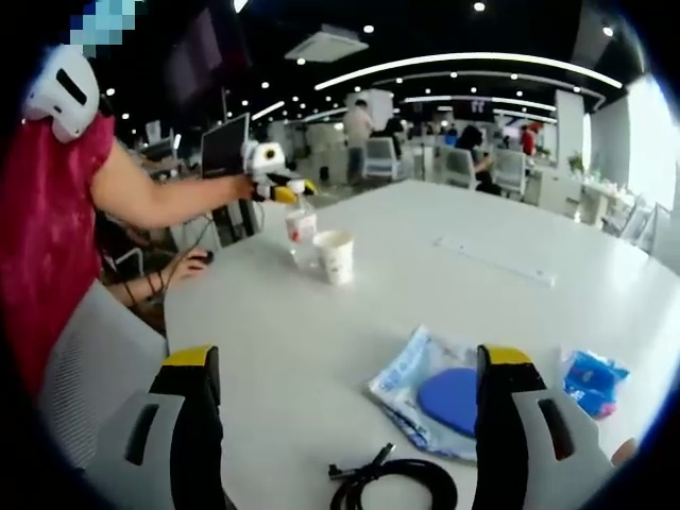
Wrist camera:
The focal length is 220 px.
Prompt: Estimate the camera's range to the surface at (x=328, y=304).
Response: Around 14.2 in.

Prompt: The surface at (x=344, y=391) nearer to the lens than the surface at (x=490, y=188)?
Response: yes

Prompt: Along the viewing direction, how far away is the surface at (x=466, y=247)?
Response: I'd say 18.8 in.

